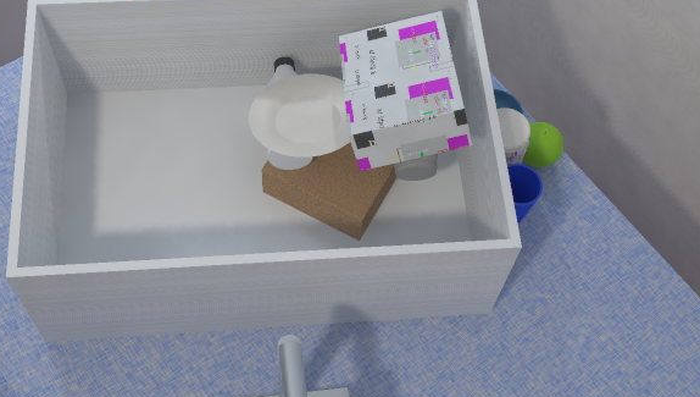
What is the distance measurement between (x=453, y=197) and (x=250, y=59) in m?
0.36

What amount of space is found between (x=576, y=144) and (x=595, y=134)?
0.08 metres

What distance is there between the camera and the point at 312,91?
4.630 feet

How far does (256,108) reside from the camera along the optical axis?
1.39 m

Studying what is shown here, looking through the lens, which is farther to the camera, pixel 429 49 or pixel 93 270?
pixel 429 49

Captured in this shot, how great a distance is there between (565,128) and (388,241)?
762mm

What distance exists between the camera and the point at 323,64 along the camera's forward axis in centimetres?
153.0

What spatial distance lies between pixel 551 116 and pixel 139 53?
96.0 centimetres

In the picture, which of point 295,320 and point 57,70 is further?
point 57,70

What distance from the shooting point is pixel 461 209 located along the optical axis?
148.8 centimetres

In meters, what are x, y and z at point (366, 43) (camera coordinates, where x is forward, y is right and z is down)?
(1.364, 0.022, -0.207)

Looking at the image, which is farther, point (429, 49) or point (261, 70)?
point (261, 70)

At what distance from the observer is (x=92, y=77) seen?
4.950ft

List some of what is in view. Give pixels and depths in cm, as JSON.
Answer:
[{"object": "plate", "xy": [301, 116], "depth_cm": 138.5}, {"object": "box", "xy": [401, 92], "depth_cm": 127.3}]

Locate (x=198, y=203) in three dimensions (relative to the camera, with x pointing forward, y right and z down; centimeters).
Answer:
(147.0, -21.7, 0.7)

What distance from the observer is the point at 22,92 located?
4.218 feet

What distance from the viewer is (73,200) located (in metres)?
1.46

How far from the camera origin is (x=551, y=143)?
4.861 feet
